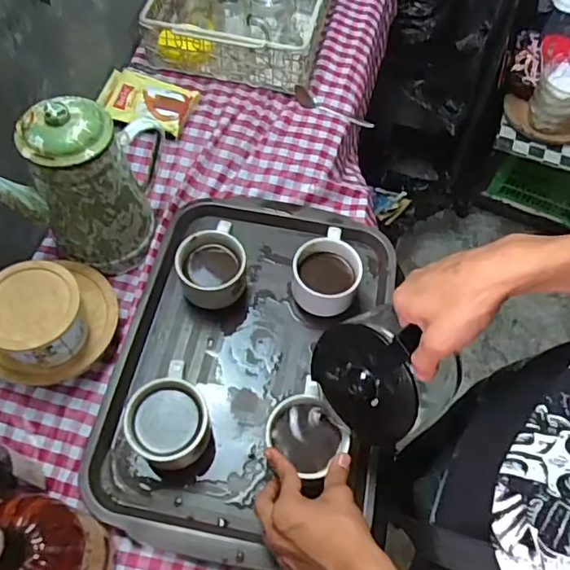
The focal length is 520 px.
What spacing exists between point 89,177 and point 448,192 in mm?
1090

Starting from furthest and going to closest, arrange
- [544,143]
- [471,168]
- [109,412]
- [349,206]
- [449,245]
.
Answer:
[449,245]
[471,168]
[544,143]
[349,206]
[109,412]

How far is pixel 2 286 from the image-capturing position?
0.524m

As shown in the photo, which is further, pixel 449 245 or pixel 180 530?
pixel 449 245

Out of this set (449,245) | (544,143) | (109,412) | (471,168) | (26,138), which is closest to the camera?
(26,138)

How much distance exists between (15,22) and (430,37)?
2.776ft

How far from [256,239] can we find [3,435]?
0.367m

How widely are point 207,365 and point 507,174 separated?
1.119 m

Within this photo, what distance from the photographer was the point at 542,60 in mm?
1209

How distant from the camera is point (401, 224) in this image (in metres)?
1.316

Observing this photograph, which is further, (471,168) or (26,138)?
(471,168)

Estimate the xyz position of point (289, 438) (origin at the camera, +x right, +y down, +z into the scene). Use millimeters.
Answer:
(4, 151, 513)

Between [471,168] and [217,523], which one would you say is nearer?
[217,523]

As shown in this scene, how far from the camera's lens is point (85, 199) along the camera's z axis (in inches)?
21.63

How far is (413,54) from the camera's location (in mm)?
1142

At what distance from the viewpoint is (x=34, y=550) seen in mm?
379

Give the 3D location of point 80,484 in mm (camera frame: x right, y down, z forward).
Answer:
(-210, 205, 534)

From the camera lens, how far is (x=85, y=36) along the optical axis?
660mm

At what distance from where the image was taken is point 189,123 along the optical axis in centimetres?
74.1

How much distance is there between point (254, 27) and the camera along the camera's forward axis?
0.730 m

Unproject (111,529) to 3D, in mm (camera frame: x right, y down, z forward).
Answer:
(-173, 243, 518)

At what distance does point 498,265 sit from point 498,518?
167 mm

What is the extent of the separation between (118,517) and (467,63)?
1131 mm
